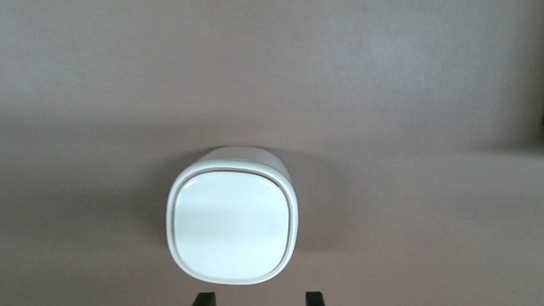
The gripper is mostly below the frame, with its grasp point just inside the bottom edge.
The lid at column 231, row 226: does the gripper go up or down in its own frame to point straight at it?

Shift down.

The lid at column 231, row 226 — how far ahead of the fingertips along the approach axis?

Around 0.205 m forward.

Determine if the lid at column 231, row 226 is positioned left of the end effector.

Yes

